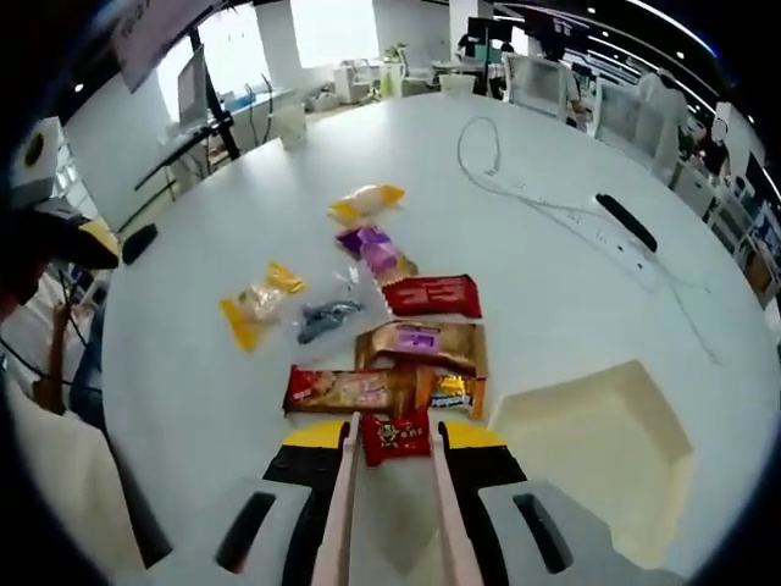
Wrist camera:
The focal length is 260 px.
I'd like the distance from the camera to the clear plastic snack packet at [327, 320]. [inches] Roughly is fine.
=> Judging by eye, the clear plastic snack packet at [327, 320] is 7 inches from the camera.
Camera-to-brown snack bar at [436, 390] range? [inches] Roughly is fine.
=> The brown snack bar at [436, 390] is at a depth of 6 inches.
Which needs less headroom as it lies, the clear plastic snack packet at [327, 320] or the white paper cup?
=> The one that's less tall is the clear plastic snack packet.
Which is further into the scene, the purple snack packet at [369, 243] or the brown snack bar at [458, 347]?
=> Out of the purple snack packet at [369, 243] and the brown snack bar at [458, 347], the one further from the camera is the purple snack packet.
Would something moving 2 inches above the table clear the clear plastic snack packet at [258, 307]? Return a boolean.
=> True
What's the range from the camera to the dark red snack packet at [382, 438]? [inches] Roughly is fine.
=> The distance between the camera and the dark red snack packet at [382, 438] comes out to 5 inches.
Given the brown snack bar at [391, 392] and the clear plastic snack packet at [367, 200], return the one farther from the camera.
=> Between the brown snack bar at [391, 392] and the clear plastic snack packet at [367, 200], the object deeper in the scene is the clear plastic snack packet.
